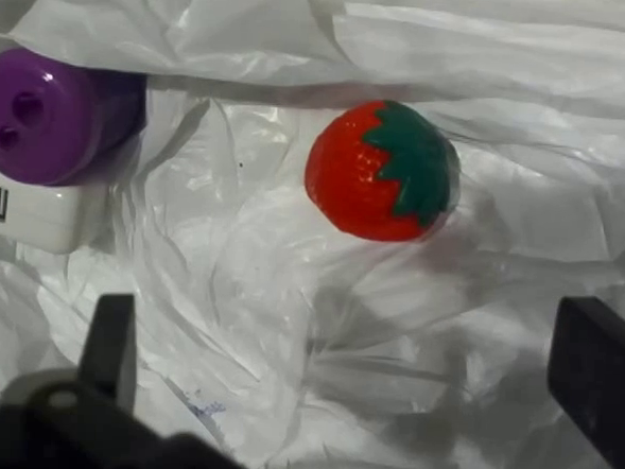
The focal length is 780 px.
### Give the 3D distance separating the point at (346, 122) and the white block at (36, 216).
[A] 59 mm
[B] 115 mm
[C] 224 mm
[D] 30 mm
[B]

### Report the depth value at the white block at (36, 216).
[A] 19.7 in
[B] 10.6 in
[B]

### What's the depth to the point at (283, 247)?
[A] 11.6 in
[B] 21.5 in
[A]

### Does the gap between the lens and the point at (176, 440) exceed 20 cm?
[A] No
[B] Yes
[A]

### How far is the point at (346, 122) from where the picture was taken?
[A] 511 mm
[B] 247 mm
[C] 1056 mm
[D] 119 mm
[B]

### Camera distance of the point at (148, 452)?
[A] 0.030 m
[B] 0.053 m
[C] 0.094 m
[C]

